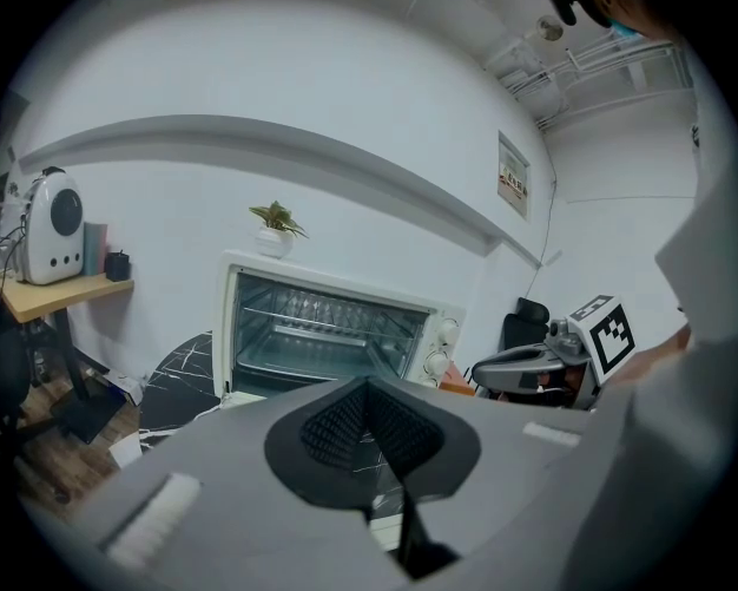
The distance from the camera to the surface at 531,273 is forty-seven inches.
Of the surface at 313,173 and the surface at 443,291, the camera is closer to the surface at 313,173.
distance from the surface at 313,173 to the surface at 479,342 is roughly fifty-five inches
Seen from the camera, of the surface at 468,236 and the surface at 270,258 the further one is the surface at 468,236.
